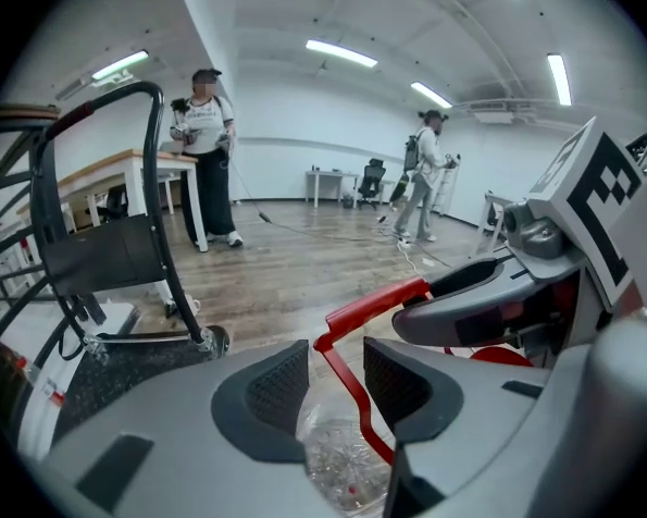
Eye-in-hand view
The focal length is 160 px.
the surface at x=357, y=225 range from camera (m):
2.26
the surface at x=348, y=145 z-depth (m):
3.64
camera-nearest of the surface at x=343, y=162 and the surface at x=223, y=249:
surface at x=223, y=249
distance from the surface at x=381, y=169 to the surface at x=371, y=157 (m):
1.15
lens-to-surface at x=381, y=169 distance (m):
3.14
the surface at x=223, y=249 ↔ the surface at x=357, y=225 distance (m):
1.68
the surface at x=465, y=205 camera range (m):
3.47
